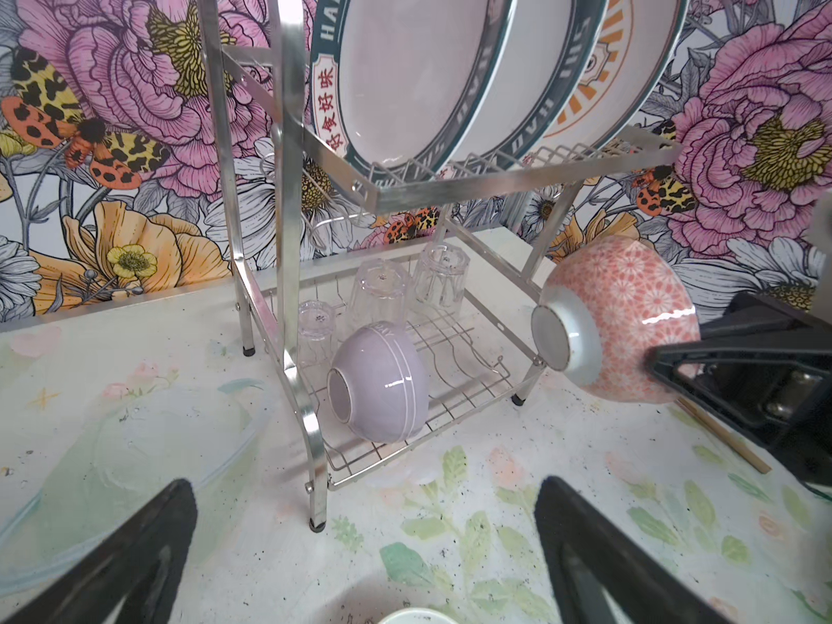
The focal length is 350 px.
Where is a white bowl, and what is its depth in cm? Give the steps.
Pixel: (378, 375)
Edges: (333, 409), (423, 363)
Size in pixels = √((423 - 333)² + (409 - 363)²) = 101 px
Actual size ≈ 9.6 cm
Depth = focal length · actual size / size in pixels = 350 · 9.6 / 101 = 33.3 cm
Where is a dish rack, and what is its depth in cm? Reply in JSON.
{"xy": [476, 375], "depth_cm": 51.6}
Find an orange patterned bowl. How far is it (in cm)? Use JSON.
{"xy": [614, 308], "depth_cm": 21.9}
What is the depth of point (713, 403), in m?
0.206
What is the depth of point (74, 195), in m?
0.442
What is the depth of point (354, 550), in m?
0.336
